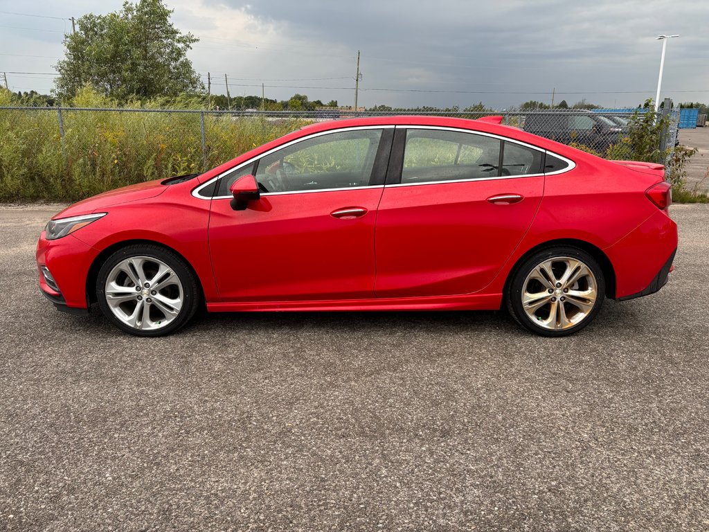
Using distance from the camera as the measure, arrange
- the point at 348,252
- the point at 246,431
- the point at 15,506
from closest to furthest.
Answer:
the point at 15,506 < the point at 246,431 < the point at 348,252

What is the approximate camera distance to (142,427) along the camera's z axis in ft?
10.1

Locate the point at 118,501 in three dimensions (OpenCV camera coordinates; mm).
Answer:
(-1022, 1016, 2477)

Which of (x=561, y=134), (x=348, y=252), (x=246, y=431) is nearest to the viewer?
(x=246, y=431)

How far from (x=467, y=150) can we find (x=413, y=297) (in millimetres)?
1158

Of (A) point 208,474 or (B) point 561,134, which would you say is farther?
(B) point 561,134

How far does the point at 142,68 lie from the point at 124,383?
131 ft

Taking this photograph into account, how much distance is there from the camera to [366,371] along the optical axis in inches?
148

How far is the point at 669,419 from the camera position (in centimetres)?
315

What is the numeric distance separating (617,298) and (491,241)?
43.0 inches

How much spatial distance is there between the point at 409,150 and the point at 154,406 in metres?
2.47

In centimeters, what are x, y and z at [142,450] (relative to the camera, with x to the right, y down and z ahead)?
(-106, 92, 286)

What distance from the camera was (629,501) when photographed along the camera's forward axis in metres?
2.46

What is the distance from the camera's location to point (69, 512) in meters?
2.40

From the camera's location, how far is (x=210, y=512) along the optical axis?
2.40m

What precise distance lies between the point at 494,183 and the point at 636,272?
125cm

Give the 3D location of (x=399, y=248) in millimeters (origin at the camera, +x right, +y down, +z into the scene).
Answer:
(324, -128, 4152)

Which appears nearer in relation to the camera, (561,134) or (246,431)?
(246,431)

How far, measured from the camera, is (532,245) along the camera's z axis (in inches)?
163

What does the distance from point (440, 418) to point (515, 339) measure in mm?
1406

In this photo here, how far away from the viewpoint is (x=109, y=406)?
3.30 m

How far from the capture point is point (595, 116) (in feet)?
36.8

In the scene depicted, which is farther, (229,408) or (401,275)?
(401,275)
